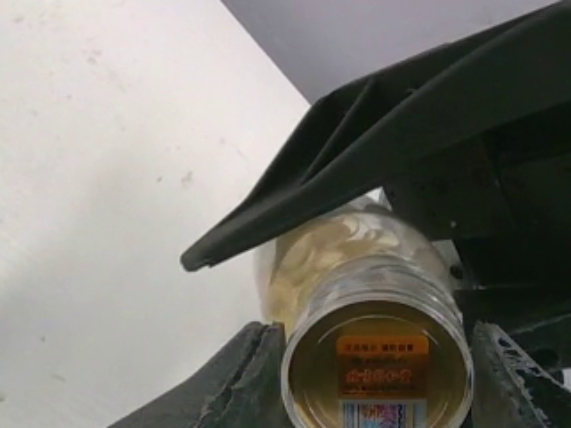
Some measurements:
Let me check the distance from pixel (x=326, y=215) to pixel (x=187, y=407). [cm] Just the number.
10.0

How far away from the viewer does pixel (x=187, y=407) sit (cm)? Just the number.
9.8

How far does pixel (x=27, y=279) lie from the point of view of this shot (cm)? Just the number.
35.6

